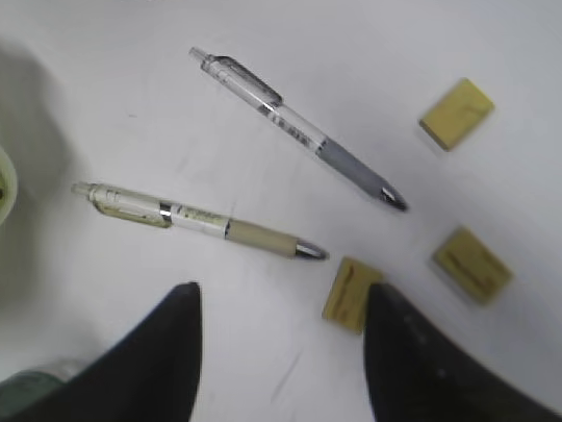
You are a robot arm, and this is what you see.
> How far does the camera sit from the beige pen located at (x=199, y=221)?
28.0 cm.
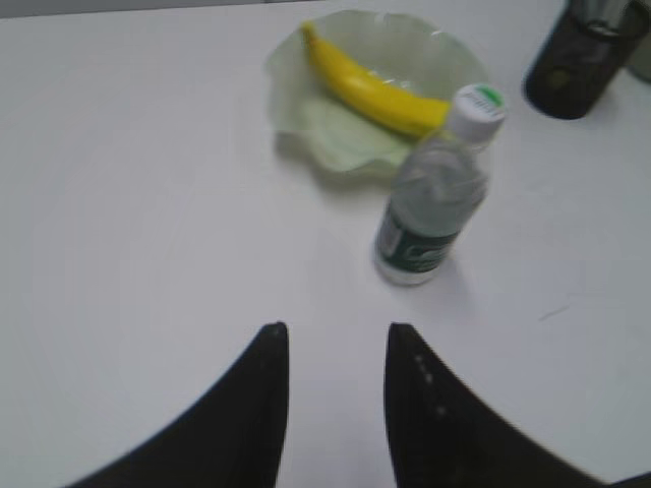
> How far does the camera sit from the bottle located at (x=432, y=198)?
31.6 cm.
